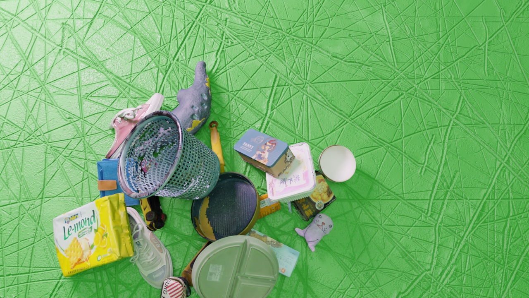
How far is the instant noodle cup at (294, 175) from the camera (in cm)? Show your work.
Edges: (290, 145), (290, 201)
True span across the view ≈ 15.8 cm
Span in the image = 201 - 145 = 56 px
Focal length ≈ 380 px
Distance = focal length · true span / span in the image = 380 · 15.8 / 56 = 107.2 cm
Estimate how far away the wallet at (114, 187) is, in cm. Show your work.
Edges: (103, 159), (127, 205)
True span across the view ≈ 14.2 cm
Span in the image = √((127 - 103)² + (205 - 159)²) = 52 px
Distance = focal length · true span / span in the image = 380 · 14.2 / 52 = 103.8 cm
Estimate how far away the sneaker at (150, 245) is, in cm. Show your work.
Edges: (126, 211), (173, 272)
True span across the view ≈ 19.9 cm
Span in the image = √((173 - 126)² + (272 - 211)²) = 77 px
Distance = focal length · true span / span in the image = 380 · 19.9 / 77 = 98.2 cm
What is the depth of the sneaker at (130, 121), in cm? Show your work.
Edges: (160, 93), (105, 157)
True span across the view ≈ 23.7 cm
Span in the image = √((160 - 105)² + (157 - 93)²) = 84 px
Distance = focal length · true span / span in the image = 380 · 23.7 / 84 = 107.2 cm
